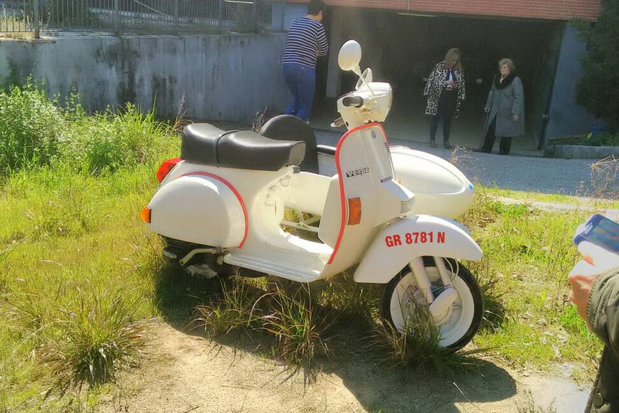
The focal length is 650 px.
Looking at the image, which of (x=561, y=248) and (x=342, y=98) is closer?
(x=342, y=98)

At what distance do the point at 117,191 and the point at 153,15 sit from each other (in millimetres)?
6210

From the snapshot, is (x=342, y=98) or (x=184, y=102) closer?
(x=342, y=98)

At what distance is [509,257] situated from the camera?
514 centimetres

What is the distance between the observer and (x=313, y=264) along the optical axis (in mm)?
4078

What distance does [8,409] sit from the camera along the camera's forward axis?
10.1 feet

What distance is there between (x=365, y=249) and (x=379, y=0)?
1093cm

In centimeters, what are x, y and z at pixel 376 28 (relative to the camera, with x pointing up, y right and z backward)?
(499, 187, -1830)

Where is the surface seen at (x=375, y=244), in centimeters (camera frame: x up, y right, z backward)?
(-21, 37, -368)

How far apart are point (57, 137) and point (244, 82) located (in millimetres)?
6856

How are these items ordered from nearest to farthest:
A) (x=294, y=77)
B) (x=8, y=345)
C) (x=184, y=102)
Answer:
(x=8, y=345)
(x=294, y=77)
(x=184, y=102)

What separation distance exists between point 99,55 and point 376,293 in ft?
24.2

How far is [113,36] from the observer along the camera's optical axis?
1029 centimetres

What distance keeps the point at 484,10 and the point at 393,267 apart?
1074 centimetres

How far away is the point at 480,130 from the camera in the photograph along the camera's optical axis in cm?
1472

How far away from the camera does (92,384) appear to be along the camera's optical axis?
10.9 ft

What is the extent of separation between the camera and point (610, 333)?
163cm

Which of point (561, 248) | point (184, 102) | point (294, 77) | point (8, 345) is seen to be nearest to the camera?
point (8, 345)

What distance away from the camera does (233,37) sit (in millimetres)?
13016

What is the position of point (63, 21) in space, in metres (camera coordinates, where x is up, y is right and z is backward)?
(2.76, -3.67, -9.76)

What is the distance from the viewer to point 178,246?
172 inches

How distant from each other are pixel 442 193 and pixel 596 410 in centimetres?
291
